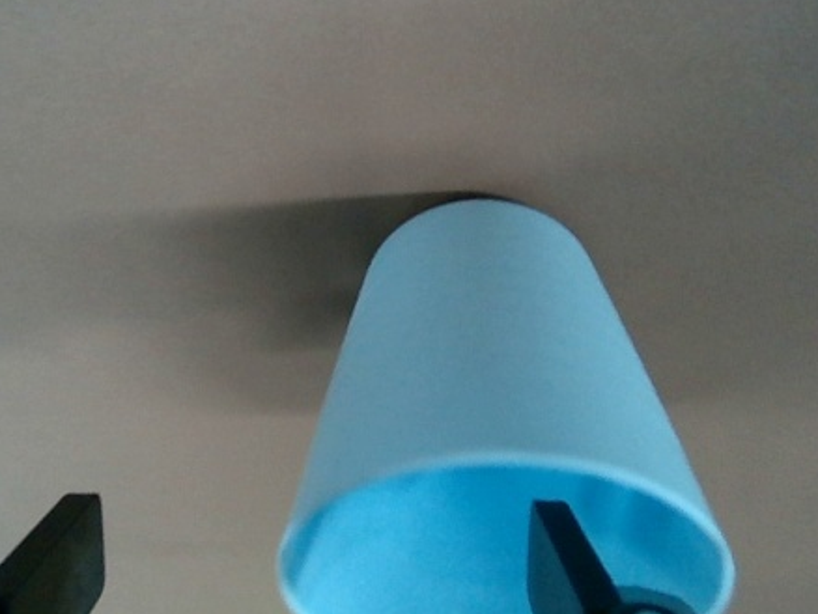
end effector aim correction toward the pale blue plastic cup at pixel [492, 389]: right by 1.2 in, then up by 1.8 in
